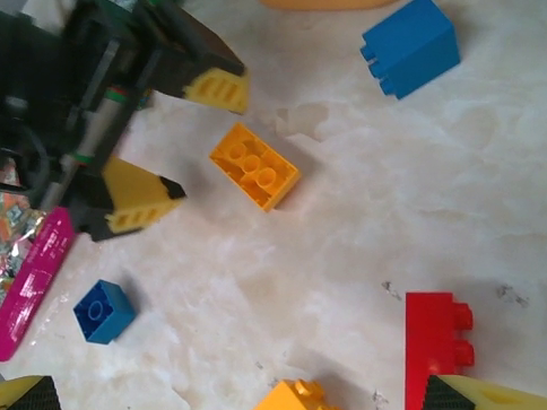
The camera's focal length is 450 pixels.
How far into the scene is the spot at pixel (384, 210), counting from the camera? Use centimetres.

Maybe 25 cm.

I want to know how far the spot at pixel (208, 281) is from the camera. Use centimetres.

Close to 29 cm.

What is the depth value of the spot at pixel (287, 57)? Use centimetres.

The depth is 33 cm.

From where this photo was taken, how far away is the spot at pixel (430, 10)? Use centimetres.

Looks like 25 cm.

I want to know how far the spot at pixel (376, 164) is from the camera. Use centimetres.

The camera is 26 cm from the spot at pixel (376, 164).

